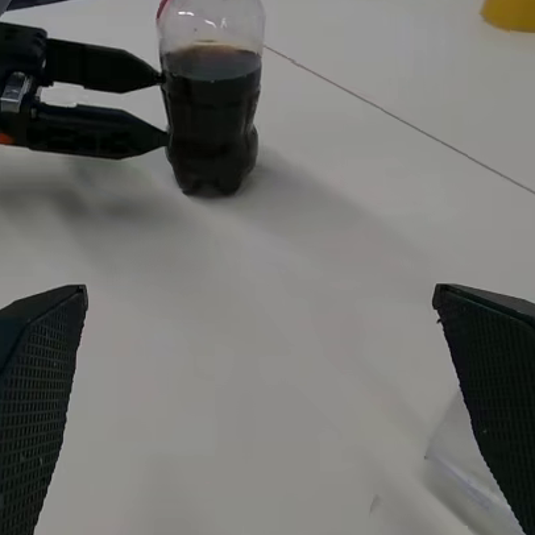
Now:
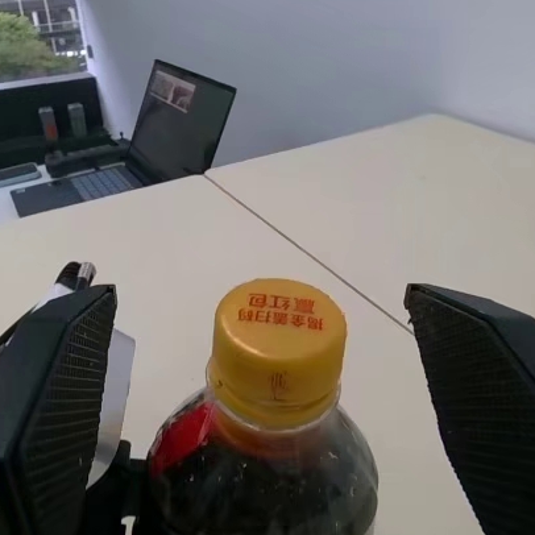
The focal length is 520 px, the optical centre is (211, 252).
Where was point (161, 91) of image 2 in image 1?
out of view
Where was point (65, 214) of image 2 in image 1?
[25, 13]
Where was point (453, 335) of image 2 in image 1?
on the gripper
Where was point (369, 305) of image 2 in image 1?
[293, 66]
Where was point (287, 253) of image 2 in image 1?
hidden
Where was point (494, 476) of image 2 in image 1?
on the gripper
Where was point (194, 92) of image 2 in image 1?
out of view
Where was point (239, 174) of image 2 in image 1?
out of view
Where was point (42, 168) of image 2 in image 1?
out of view
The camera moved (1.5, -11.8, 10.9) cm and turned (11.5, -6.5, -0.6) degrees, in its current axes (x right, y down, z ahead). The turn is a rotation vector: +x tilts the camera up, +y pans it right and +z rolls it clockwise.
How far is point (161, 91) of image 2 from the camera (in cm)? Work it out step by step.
In image 1: out of view, so can't triangulate
Depth ≈ 100.3 cm
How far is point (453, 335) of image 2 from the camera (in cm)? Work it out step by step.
In image 1: it moves with the camera, so can't triangulate
Depth ≈ 8.7 cm
